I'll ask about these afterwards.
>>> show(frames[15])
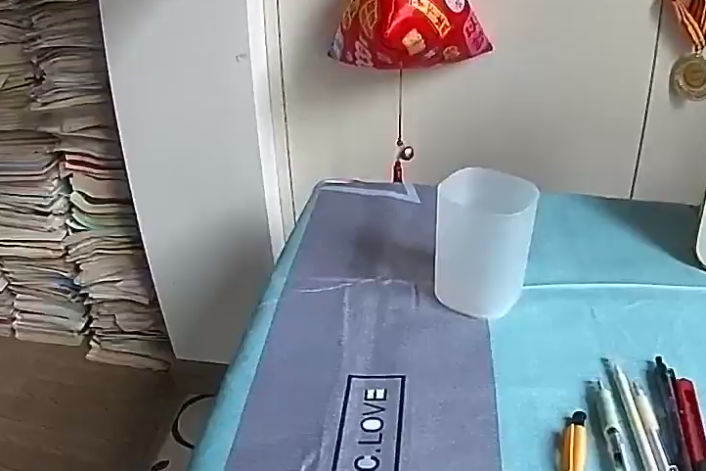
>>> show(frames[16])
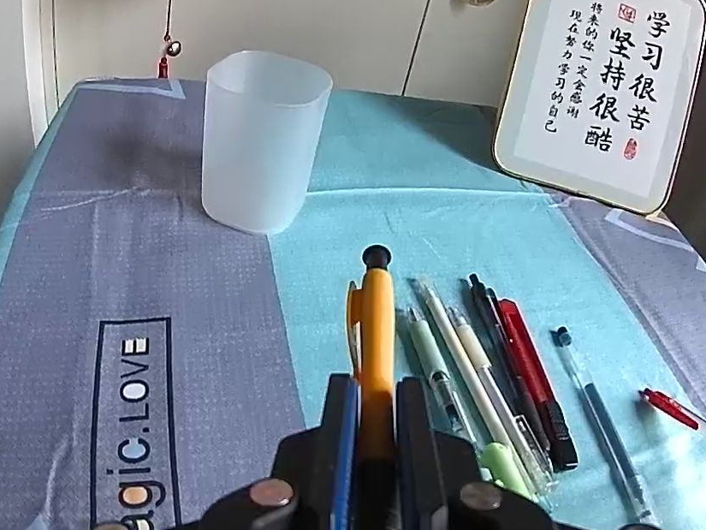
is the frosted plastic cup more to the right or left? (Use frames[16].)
left
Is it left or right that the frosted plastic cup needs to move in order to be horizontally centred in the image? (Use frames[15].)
left
